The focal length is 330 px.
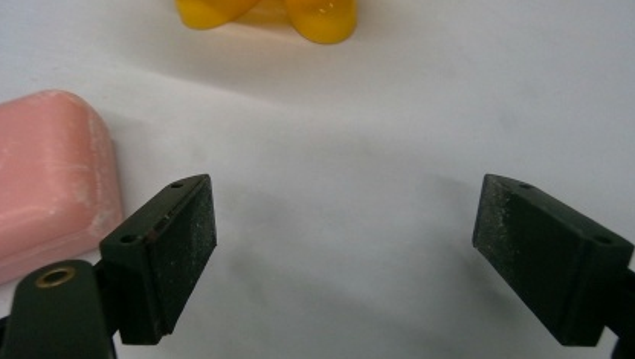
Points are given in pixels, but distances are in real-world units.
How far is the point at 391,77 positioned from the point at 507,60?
5.2 cm

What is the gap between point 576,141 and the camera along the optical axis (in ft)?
0.41

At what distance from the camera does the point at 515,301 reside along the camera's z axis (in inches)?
3.93

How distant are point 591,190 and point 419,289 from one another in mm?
72

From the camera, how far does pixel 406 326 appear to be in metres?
0.10

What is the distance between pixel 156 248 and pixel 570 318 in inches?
3.25

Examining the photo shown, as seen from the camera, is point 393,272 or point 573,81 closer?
point 393,272

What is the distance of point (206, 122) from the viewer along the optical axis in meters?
0.13

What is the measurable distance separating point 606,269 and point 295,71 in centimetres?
12.3

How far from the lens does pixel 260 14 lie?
16.2cm

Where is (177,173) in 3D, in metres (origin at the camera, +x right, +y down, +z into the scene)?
(-0.052, -0.002, 0.124)

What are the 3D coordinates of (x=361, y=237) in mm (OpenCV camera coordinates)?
(14, 19, 110)

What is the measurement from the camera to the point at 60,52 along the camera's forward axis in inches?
6.18

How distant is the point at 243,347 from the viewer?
3.80 inches

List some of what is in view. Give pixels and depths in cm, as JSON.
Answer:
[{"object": "soap bar", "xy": [48, 181], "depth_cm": 9.4}]

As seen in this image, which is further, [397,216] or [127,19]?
[127,19]

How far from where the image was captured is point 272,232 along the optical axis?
112mm

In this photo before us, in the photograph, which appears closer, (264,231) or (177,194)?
(177,194)
